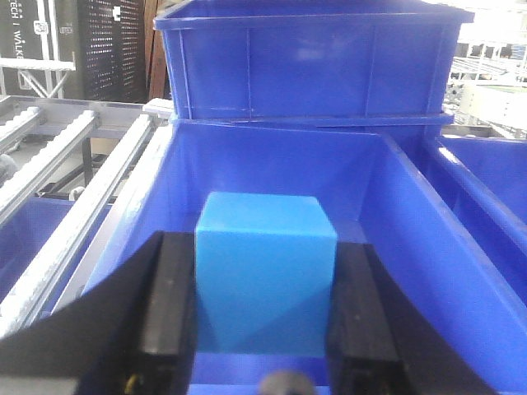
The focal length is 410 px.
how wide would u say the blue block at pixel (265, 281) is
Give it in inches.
1.3
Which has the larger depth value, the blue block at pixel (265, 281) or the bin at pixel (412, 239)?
bin
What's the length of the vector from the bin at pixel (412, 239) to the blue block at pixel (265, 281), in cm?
45.4
